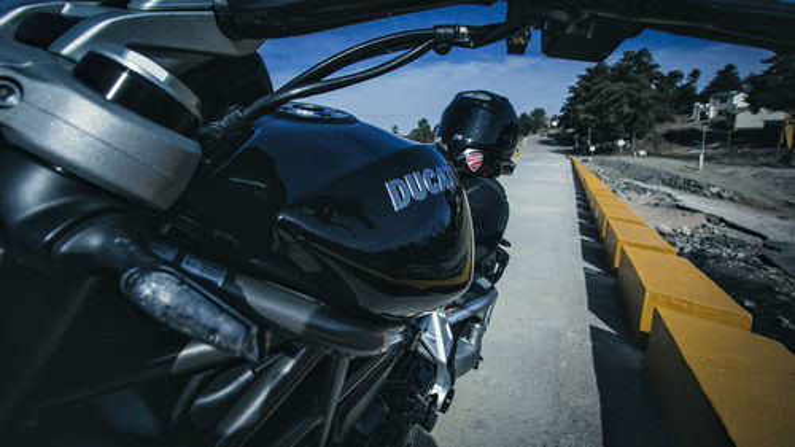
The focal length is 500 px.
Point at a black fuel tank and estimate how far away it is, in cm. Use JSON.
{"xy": [349, 212], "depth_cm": 68.8}
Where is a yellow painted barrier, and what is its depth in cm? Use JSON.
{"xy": [671, 291], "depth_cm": 163.9}
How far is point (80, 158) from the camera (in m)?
0.531
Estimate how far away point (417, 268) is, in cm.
75.5
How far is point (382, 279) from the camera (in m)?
0.716
